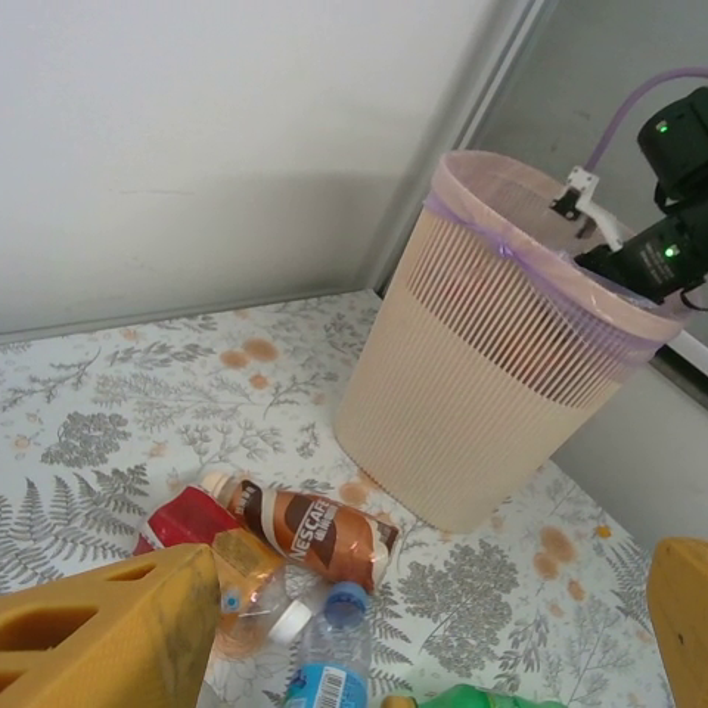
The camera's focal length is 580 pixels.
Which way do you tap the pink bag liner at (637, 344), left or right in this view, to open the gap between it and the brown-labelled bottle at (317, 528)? right
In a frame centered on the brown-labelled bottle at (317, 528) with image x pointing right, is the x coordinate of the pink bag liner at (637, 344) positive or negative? positive
